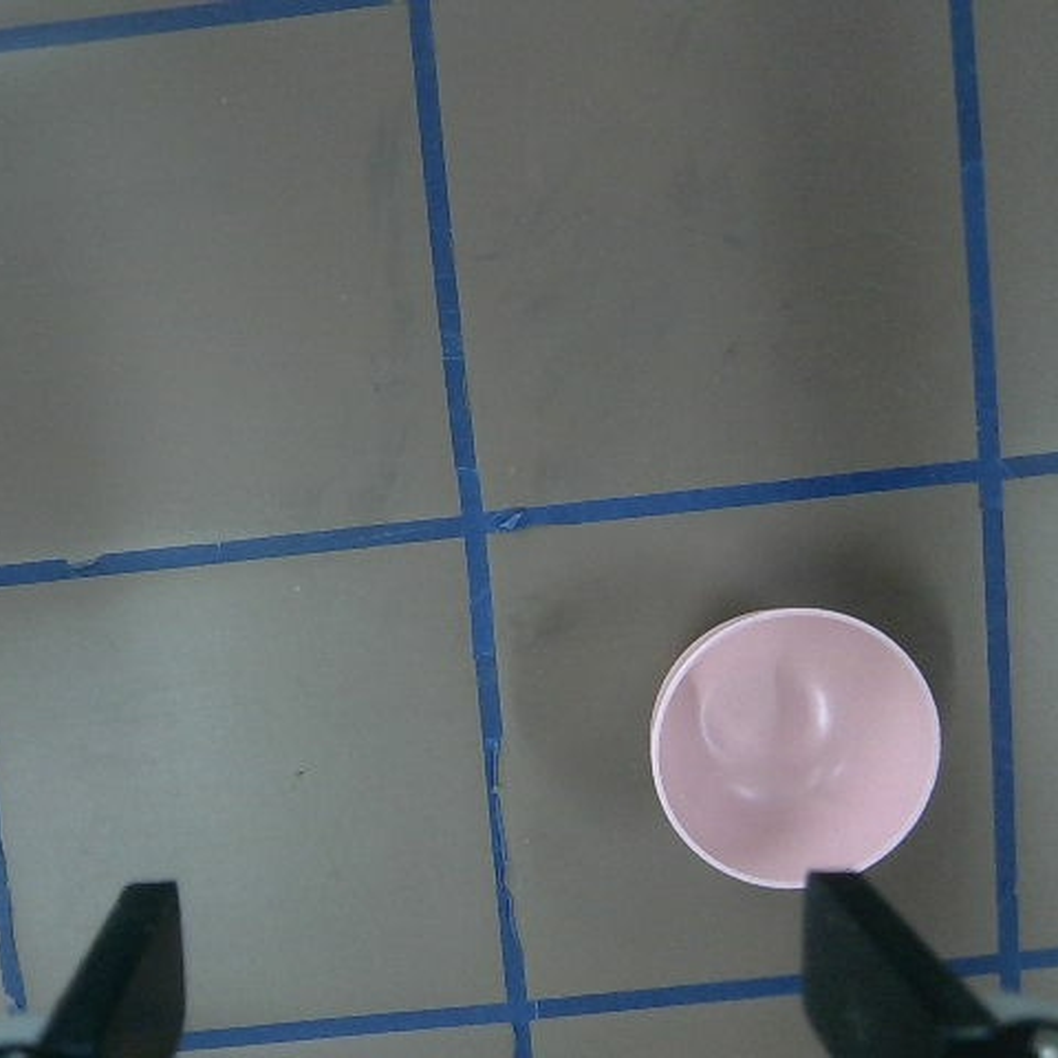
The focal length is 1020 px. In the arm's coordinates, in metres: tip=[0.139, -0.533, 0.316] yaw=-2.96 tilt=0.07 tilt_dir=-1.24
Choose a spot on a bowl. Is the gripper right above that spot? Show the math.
Bowl: pixel (794, 721)
Spot straight below the gripper: (449, 633)
Error right in the image ≈ 0.156 m
Error up in the image ≈ -0.043 m
Image right, in the arm's axes = (cos(yaw), sin(yaw)) = (cos(-2.96), sin(-2.96)) = (-0.984, -0.181)
Image up, in the arm's axes = (-sin(yaw), cos(yaw)) = (0.181, -0.984)
Move = error right × image right + error up × image up = 0.156 × (-0.984, -0.181) + (-0.043) × (0.181, -0.984) = (-0.161, 0.014) m
New position = tip + move = (0.139, -0.533) + (-0.161, 0.014) = (-0.022, -0.519) m
Length of the move = √((-0.161)² + 0.014²) = 0.162 m
Lined up (within 0.02 m)? 0.162 ≥ 0.02, so no
